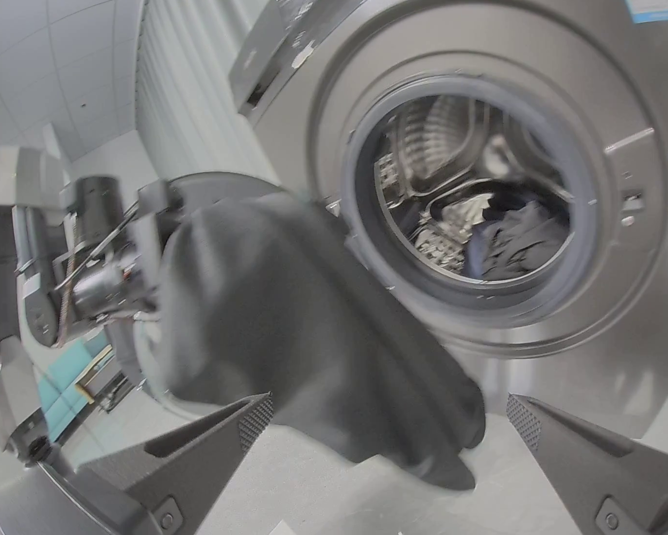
- Estimate the distance between the camera and the surface at [204, 166].
- 188.6 cm.
- Estimate the distance between the camera and the surface at [365, 193].
- 36.2 cm.
- Estimate the distance between the camera and the surface at [494, 388].
- 37.4 cm.
- Estimate the distance between the camera and the surface at [372, 134].
- 28.5 cm.
- Estimate the distance between the camera and the surface at [456, 104].
- 40.9 cm.
- Estimate the distance between the camera and the surface at [330, 100].
- 28.6 cm.
- From the camera, how far is the surface at [405, 499]?
- 38.5 cm.
